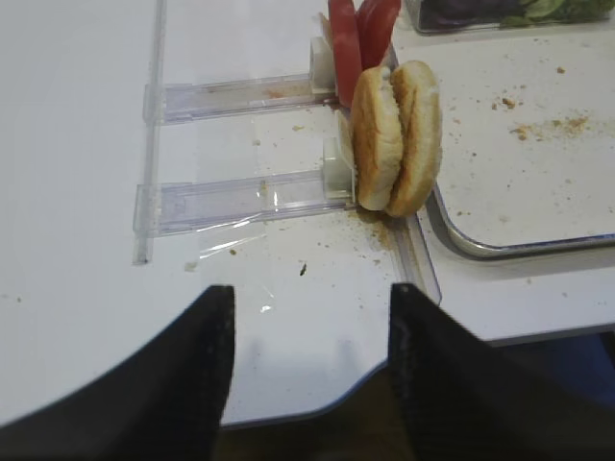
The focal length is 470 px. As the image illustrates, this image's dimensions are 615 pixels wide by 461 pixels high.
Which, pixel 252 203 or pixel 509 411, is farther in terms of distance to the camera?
pixel 252 203

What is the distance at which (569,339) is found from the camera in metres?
0.28

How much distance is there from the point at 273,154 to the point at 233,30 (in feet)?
0.50

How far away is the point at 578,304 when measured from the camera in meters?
0.28

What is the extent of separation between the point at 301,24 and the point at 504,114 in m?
0.20

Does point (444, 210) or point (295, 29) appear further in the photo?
point (295, 29)

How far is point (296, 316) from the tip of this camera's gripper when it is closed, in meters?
0.17

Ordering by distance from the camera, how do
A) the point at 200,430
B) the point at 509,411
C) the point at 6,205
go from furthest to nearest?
the point at 6,205
the point at 200,430
the point at 509,411

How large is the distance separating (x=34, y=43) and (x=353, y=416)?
1.368 ft

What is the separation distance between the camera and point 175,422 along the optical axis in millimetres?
72

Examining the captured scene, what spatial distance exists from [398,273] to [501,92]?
18.3 centimetres

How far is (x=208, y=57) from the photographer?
41.4 centimetres

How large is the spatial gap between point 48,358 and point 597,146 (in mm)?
389

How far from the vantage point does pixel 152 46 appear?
1.390 feet

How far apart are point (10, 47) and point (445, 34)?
391 millimetres

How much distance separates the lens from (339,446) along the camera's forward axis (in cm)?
25.6

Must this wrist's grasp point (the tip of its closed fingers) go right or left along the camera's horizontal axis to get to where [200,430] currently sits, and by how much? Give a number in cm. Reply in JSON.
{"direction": "left", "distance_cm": 2.1}

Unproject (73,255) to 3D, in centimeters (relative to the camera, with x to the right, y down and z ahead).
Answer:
(-15.4, 3.1, 31.0)

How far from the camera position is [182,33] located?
43.4 centimetres

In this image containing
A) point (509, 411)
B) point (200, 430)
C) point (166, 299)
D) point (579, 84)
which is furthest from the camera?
point (579, 84)

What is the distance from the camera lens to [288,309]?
286 millimetres

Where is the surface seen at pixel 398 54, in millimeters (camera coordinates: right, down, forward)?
(77, -132, 406)

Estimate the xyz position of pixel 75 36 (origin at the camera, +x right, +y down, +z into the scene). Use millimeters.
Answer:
(-214, -158, 436)

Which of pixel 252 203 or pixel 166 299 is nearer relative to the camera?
pixel 166 299

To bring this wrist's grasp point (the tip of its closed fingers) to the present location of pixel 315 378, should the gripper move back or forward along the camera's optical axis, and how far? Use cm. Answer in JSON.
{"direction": "forward", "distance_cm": 14.3}

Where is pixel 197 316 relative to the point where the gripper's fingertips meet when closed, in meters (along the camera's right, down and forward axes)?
(-0.024, -0.006, -0.024)

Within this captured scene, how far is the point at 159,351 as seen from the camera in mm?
83
